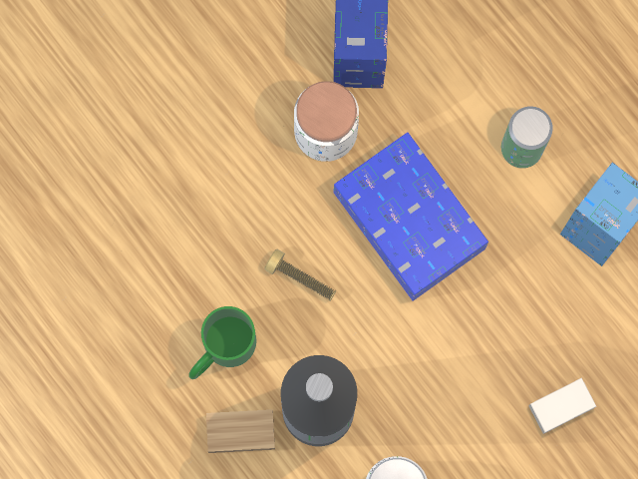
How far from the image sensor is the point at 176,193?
128.30 inches

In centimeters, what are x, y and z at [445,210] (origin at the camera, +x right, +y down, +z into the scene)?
(15.4, -3.6, 319.1)

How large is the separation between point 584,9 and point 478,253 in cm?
34.0

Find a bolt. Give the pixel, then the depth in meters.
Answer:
[297, 274], 3.221 meters

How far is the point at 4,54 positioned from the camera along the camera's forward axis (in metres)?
3.28

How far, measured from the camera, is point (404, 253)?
3.18 metres

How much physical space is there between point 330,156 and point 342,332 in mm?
219

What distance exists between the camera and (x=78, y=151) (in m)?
3.27

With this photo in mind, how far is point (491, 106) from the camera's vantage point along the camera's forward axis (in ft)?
10.75

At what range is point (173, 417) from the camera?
321.6cm

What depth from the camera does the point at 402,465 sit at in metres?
3.11

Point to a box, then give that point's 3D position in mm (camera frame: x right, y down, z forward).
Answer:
(410,216), at (111, -29, 3190)

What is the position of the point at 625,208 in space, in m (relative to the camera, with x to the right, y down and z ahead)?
(0.359, -0.037, 3.059)

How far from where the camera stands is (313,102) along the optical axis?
3143 mm

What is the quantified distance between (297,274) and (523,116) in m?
0.34

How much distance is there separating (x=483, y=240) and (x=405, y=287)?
4.56 inches
